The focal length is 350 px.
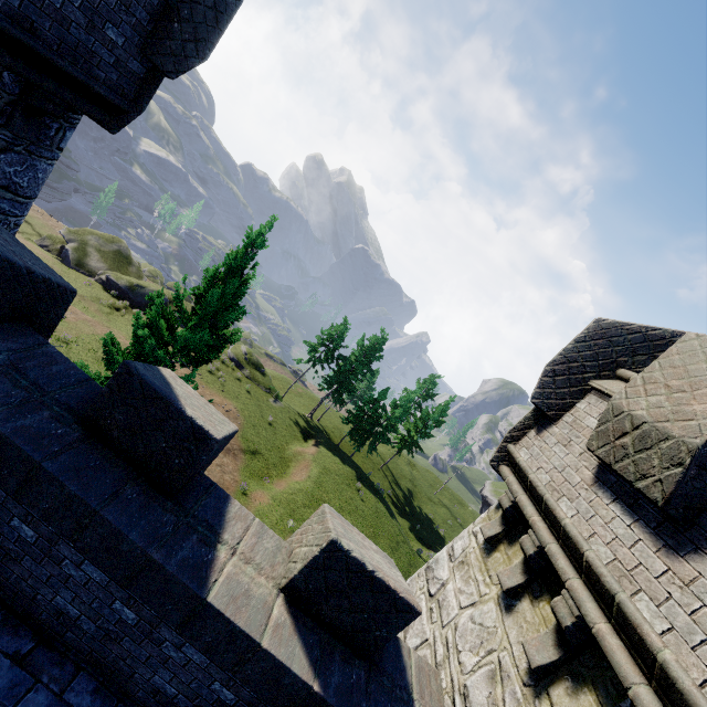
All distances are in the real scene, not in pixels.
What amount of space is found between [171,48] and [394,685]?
9.62m

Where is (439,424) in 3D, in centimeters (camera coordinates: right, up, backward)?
(1052, -876, -4344)

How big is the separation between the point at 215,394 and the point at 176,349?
24084 millimetres

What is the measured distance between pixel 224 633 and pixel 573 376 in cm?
603

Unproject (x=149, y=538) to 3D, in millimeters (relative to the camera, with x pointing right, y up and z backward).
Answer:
(-2051, -1862, -3557)

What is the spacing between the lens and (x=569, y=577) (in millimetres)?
3902

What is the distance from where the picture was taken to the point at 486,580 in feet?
17.5

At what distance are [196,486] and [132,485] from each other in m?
0.76

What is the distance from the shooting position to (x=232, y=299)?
407 inches

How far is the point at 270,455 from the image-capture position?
100 feet

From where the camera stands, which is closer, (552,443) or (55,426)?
(55,426)

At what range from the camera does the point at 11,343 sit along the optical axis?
166 inches

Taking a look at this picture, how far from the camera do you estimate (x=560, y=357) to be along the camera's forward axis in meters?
6.15

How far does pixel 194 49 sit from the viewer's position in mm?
5820

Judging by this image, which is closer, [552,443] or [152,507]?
[152,507]

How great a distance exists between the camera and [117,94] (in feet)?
18.9

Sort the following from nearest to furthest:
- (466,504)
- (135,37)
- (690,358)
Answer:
(690,358), (135,37), (466,504)

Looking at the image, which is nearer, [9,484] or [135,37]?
[9,484]

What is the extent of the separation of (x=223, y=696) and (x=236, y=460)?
25156 mm

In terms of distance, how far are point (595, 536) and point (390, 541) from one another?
2906 cm

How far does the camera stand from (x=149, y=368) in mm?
4215

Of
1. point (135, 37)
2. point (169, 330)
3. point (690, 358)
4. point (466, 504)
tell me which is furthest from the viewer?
point (466, 504)

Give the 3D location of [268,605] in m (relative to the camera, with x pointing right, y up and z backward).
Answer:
(-0.93, -2.77, -3.88)
